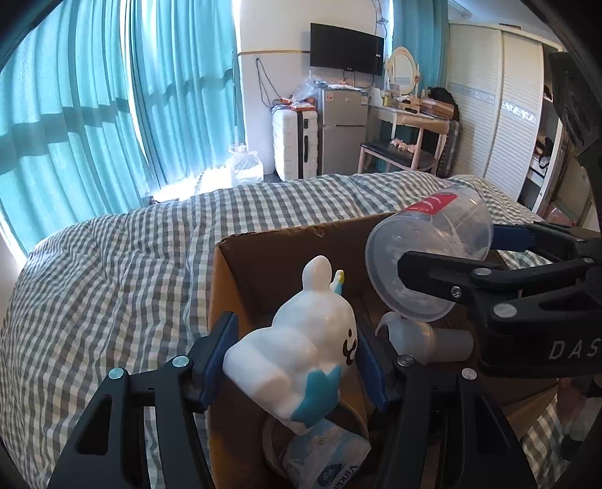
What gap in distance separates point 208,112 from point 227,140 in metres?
0.330

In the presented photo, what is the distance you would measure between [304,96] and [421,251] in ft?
6.150

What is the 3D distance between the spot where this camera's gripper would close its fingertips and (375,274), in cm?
5.3

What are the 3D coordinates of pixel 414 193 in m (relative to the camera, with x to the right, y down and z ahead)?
(0.214, -0.113, 0.356)

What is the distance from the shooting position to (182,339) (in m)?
0.211

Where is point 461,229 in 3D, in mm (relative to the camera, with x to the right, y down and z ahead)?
(86, -14, 94)

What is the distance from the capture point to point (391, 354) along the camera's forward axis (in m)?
0.076

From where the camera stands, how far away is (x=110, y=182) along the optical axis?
0.997 metres

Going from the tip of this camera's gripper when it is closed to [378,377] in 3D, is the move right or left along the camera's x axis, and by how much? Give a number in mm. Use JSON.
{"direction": "right", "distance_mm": 30}

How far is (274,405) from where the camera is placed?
0.066 m

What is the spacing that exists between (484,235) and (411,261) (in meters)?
0.058

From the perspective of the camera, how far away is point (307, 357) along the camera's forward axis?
72 millimetres

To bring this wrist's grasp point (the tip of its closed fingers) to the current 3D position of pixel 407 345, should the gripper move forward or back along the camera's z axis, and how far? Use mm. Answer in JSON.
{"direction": "forward", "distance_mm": 32}

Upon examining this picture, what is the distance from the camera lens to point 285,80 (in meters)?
1.503

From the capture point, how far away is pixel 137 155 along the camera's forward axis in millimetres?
1399

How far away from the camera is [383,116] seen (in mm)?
1641

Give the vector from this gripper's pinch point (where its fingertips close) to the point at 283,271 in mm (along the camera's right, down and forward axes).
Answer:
(-7, -24, 49)

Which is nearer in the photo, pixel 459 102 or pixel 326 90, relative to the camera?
pixel 326 90

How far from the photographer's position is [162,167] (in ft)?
5.690

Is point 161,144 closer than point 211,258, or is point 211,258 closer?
point 211,258

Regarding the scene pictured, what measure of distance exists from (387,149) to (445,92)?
4.819 feet

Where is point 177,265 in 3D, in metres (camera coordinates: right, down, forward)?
(-0.157, 0.010, 0.289)

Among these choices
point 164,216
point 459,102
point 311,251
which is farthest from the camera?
point 459,102

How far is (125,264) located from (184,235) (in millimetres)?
109

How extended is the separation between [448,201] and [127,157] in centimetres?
177.0

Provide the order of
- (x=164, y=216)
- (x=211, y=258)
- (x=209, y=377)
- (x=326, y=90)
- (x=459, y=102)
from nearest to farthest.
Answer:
(x=209, y=377) < (x=211, y=258) < (x=164, y=216) < (x=326, y=90) < (x=459, y=102)

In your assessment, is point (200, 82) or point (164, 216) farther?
point (200, 82)
